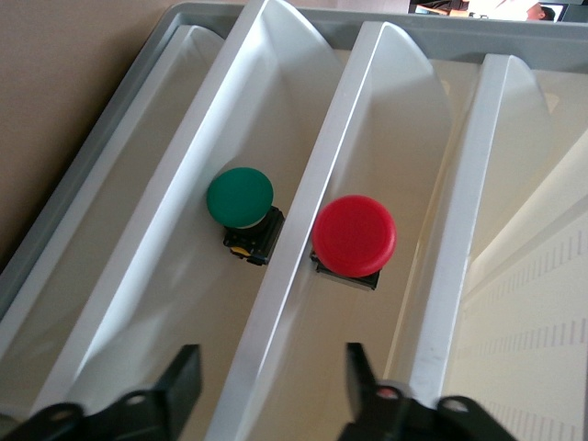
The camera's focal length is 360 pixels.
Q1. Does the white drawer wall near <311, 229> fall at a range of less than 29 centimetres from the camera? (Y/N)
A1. Y

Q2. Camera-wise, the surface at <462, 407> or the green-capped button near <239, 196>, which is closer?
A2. The surface at <462, 407>

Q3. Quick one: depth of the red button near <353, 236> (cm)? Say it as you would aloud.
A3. Sixteen centimetres

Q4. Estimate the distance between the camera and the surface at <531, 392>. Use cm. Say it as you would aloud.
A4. Twenty-one centimetres

